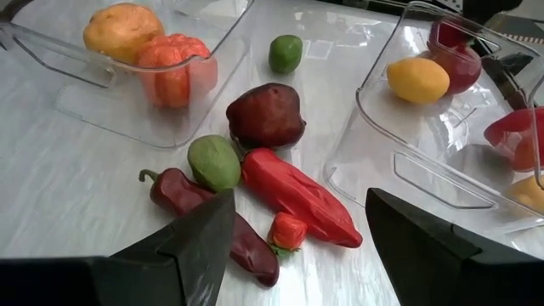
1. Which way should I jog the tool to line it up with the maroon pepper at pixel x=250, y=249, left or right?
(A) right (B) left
(B) left
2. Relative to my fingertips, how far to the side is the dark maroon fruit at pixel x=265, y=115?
left: 0.020 m
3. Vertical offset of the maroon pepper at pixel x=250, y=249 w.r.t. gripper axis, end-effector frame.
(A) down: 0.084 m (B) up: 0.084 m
(A) down: 0.084 m
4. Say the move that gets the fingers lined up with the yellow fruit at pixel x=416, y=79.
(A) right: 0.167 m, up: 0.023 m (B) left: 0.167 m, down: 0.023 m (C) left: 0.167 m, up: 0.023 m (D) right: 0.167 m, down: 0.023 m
(A) right: 0.167 m, up: 0.023 m
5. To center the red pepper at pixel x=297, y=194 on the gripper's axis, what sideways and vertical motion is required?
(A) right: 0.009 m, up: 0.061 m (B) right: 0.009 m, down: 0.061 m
(B) right: 0.009 m, down: 0.061 m
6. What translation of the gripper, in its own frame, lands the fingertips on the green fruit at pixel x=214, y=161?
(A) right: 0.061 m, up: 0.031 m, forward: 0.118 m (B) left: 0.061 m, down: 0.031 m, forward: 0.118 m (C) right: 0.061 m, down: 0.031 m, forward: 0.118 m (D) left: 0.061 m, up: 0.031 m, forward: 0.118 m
(B) left: 0.061 m, down: 0.031 m, forward: 0.118 m
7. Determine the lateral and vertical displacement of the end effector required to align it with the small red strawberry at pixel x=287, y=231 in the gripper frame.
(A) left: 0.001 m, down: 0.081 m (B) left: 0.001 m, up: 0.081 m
(A) left: 0.001 m, down: 0.081 m
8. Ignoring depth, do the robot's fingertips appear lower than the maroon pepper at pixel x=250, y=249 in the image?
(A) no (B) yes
(A) no
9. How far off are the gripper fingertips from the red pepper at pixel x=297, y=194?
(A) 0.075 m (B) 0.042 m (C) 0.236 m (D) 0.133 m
(D) 0.133 m
